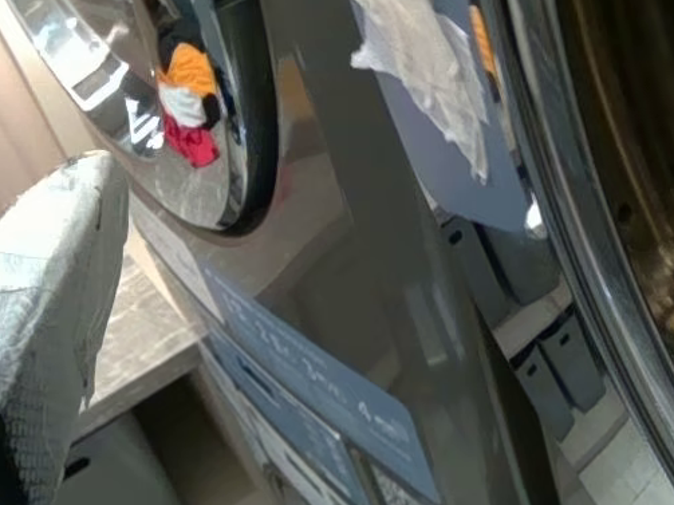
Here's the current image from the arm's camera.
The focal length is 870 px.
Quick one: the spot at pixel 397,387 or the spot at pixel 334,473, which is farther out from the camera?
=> The spot at pixel 334,473.
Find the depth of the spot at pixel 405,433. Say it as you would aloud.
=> Fifty-four centimetres.
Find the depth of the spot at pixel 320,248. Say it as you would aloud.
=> Forty-eight centimetres.
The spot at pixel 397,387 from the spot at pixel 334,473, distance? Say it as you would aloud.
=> Twenty-seven centimetres.
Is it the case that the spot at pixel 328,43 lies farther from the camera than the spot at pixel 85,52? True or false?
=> False.
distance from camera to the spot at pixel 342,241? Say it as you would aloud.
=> Forty-five centimetres.
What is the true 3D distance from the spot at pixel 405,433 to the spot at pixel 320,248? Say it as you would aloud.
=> Fourteen centimetres.
